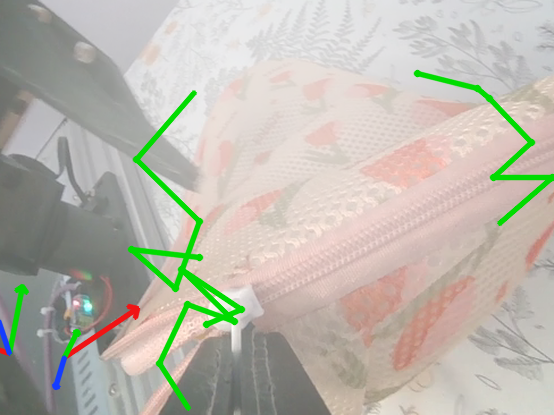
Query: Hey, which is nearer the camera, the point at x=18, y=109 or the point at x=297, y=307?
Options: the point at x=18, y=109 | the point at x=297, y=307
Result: the point at x=297, y=307
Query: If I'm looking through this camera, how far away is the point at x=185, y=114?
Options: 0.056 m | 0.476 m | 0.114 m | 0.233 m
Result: 0.476 m
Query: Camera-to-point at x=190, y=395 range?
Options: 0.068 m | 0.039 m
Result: 0.068 m
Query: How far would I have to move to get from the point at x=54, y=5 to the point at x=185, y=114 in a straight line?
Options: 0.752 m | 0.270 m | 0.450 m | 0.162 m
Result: 0.270 m
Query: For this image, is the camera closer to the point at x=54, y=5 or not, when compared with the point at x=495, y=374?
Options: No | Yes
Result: No
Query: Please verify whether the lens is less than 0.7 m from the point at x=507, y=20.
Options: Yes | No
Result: Yes
